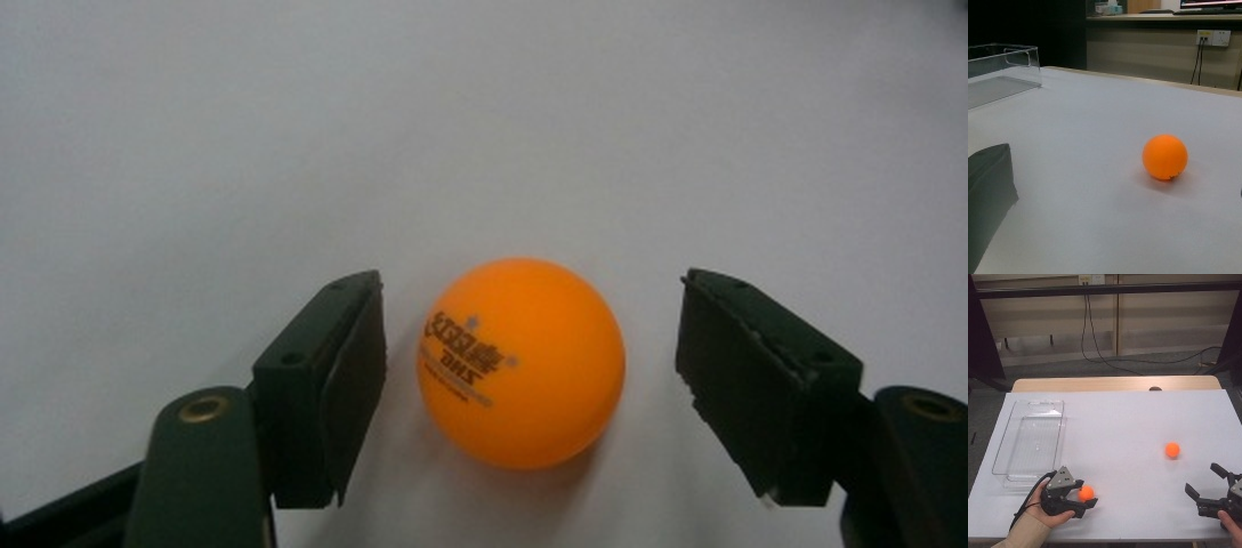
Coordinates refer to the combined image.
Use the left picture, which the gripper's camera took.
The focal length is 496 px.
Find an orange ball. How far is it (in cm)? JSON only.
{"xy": [521, 362], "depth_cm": 7.9}
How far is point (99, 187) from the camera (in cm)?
13.1
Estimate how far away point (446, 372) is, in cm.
8.3
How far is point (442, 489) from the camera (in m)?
0.102
